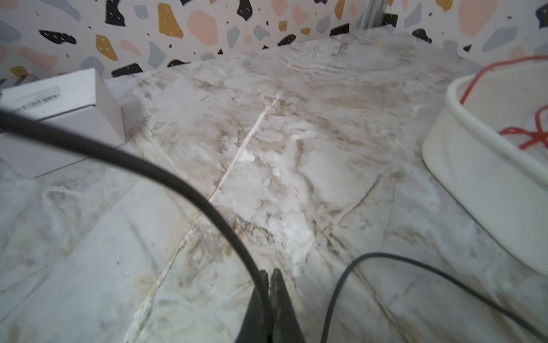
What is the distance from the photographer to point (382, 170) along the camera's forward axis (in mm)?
194

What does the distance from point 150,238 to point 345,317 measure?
0.154m

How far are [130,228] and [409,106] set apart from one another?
34.3 cm

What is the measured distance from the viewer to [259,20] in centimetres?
41.5

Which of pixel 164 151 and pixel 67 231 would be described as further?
pixel 164 151

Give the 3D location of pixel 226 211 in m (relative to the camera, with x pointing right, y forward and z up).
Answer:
(-0.038, 0.171, -0.035)

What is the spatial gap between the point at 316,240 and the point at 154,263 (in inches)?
4.93

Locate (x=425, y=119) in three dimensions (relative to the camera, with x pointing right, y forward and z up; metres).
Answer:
(0.196, 0.242, 0.059)

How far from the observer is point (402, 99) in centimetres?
26.9

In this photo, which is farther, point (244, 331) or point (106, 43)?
point (106, 43)

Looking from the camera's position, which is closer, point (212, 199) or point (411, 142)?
point (212, 199)

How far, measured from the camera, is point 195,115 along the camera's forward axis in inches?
10.19

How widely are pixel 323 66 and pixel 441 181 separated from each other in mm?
247

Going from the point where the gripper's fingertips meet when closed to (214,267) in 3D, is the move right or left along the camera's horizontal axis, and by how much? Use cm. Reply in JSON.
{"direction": "left", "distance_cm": 4.0}

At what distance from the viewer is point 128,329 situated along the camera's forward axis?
0.123 meters

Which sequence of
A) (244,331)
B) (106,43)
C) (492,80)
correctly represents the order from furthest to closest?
(106,43) → (492,80) → (244,331)

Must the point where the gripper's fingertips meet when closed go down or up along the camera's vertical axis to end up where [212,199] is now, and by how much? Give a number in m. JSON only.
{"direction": "up", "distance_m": 0.024}

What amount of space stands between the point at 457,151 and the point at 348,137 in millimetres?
94

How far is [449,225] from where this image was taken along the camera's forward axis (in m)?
0.158

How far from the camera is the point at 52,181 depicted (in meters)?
0.197

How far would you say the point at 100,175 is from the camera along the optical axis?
200mm

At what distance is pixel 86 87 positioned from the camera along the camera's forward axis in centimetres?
20.9

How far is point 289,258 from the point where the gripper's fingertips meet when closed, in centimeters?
5.5

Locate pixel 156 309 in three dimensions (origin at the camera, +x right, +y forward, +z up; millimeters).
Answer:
(-75, 128, -88)

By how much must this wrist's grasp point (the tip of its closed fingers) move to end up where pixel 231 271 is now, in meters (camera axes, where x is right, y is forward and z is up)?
(-0.026, 0.047, -0.020)

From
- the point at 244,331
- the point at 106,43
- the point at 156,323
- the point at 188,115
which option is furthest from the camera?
the point at 106,43

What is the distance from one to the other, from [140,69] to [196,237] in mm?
399
